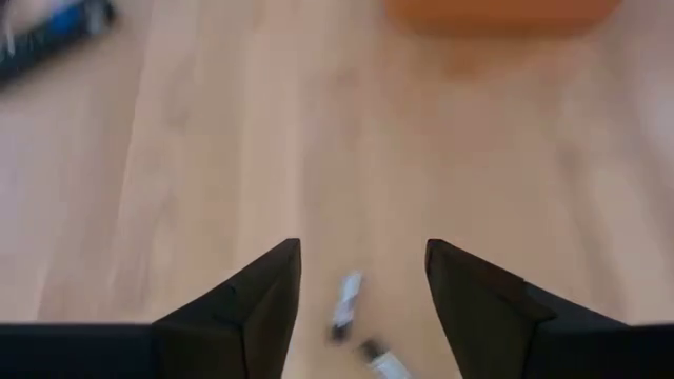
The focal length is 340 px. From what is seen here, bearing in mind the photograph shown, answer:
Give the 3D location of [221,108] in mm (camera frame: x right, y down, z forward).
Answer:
(-95, -68, 273)

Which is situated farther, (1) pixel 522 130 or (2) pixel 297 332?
(1) pixel 522 130

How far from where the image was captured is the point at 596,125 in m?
0.240

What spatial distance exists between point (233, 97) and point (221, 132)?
0.032m

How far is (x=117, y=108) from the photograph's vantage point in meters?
0.282

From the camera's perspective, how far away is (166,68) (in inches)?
11.46

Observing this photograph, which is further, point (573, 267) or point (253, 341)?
point (573, 267)

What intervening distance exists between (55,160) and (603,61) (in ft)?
1.430

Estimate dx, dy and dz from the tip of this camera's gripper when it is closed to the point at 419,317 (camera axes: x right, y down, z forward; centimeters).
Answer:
(3.8, 5.6, 9.7)

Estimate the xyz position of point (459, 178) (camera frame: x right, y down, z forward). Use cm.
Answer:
(8.3, -1.0, 23.6)

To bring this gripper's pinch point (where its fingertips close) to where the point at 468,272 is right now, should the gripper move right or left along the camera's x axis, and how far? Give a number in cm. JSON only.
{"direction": "right", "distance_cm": 2.0}

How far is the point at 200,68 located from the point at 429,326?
26.7cm

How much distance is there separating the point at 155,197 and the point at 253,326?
227 millimetres

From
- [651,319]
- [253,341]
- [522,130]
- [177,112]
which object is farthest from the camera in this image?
[177,112]

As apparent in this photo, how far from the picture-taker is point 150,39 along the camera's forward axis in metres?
0.303

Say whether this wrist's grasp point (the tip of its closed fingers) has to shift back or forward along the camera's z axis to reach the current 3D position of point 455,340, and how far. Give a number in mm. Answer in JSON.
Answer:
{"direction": "back", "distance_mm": 22}

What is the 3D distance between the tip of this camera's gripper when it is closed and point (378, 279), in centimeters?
11.4

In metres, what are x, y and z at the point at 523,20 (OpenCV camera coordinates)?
(0.141, -0.133, 0.259)

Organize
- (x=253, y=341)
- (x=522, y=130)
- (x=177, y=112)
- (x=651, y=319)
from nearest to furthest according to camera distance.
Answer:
(x=253, y=341) < (x=651, y=319) < (x=522, y=130) < (x=177, y=112)

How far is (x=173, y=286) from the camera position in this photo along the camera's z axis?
22.7cm

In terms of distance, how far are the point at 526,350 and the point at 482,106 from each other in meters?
0.226

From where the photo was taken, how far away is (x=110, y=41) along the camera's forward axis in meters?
0.307

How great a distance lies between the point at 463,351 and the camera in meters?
0.082

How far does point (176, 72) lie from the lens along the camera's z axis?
28.9cm

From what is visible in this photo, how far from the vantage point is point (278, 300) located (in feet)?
0.248

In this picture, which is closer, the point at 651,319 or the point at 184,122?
the point at 651,319

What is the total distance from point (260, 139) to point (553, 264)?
217 mm
